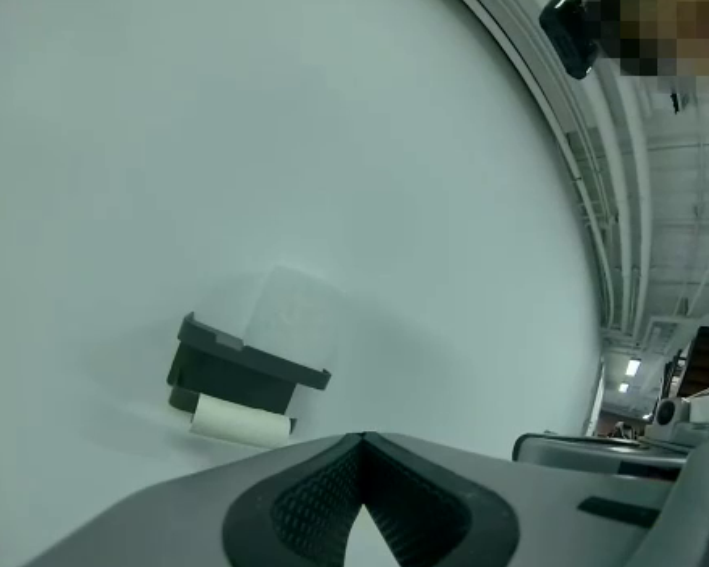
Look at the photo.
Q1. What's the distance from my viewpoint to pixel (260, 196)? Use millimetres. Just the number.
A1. 310

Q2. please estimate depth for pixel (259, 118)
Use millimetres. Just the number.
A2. 308

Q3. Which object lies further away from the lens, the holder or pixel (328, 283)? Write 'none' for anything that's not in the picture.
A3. pixel (328, 283)

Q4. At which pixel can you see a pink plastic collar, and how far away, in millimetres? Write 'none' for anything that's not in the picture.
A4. none

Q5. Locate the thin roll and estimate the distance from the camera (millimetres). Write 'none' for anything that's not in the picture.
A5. (239, 420), 208 millimetres

